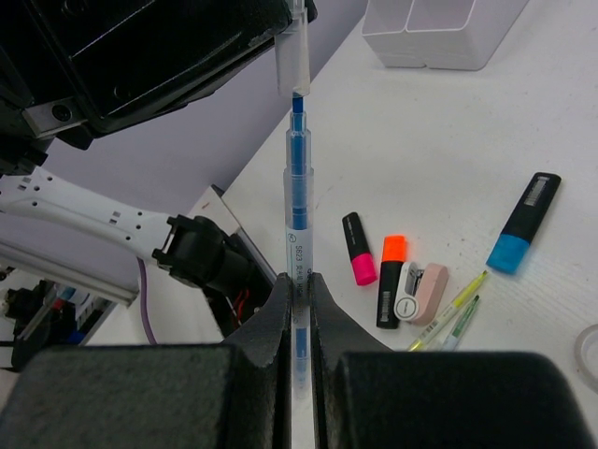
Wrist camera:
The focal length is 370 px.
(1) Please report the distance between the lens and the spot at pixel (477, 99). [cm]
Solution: 45.3
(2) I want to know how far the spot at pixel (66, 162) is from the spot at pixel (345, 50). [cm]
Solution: 55.5
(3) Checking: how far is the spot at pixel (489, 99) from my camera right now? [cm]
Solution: 44.3
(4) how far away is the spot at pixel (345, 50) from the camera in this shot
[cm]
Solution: 71.3
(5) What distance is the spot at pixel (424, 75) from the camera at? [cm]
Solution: 53.6
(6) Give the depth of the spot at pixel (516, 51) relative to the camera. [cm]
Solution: 44.9
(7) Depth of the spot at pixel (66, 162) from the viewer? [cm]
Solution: 64.4
